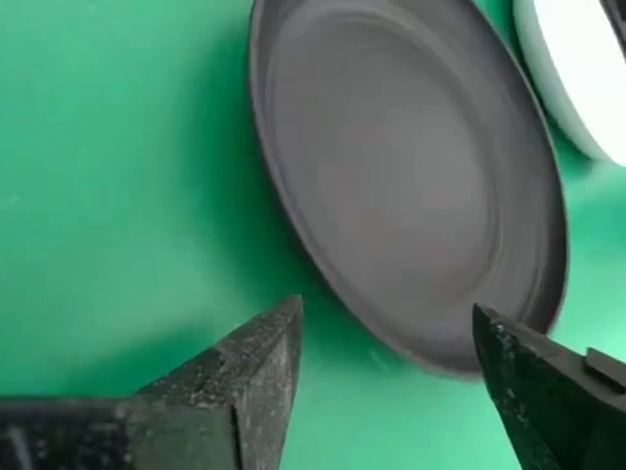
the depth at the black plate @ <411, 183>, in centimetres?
It's 18.3 cm away.

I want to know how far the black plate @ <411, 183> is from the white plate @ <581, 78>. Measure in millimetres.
Best guess: 313 mm.

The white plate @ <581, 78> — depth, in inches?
The camera is 14.9 in from the white plate @ <581, 78>.

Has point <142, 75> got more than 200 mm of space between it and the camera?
no

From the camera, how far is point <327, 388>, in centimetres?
It's about 13.6 cm away.

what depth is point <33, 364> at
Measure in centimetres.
About 9.6 cm.

